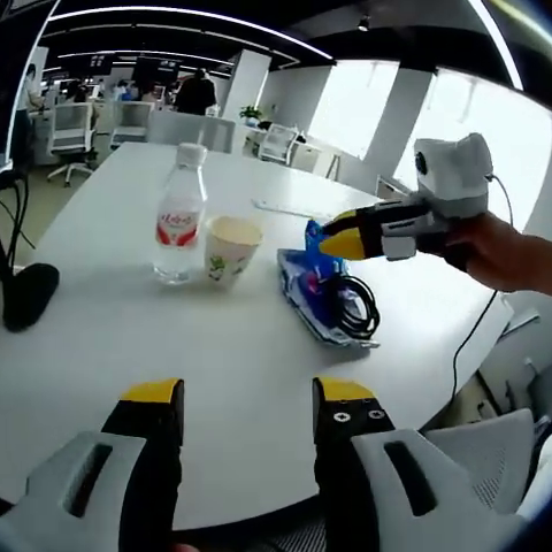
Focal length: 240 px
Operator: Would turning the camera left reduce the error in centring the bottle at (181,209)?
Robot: yes
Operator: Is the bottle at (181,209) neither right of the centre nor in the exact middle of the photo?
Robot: yes
